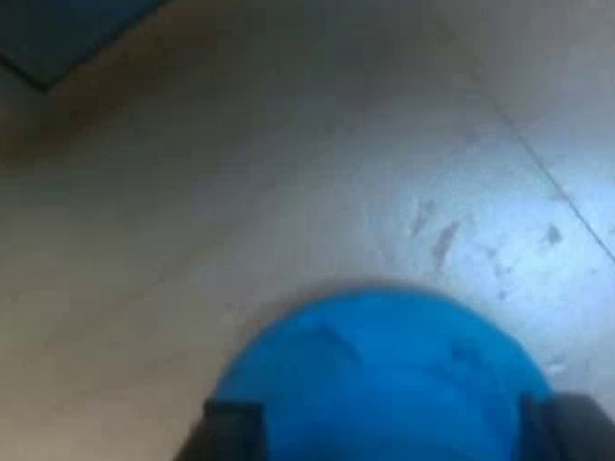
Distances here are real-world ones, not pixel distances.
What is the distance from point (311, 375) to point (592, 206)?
0.158 ft

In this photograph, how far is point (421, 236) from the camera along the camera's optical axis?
15.0 centimetres

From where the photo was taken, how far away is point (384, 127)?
0.149 m

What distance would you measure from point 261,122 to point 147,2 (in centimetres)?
2.6

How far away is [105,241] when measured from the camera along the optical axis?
14.9 cm

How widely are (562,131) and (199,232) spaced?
0.051m

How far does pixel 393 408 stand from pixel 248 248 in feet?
0.135

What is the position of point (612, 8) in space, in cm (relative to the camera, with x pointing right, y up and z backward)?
(4.1, 3.0, -14.8)

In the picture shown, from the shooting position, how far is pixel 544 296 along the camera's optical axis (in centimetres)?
15.0

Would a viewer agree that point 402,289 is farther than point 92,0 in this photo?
Yes

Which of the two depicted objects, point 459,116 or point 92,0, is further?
point 459,116

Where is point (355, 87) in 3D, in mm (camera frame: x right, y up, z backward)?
(6, 19, -148)

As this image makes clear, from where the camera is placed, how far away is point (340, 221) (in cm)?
14.9

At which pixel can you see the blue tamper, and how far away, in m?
(371,360), 0.128 m

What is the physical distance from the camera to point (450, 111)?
0.488 ft

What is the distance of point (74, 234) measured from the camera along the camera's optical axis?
0.490ft

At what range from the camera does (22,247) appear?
149 millimetres
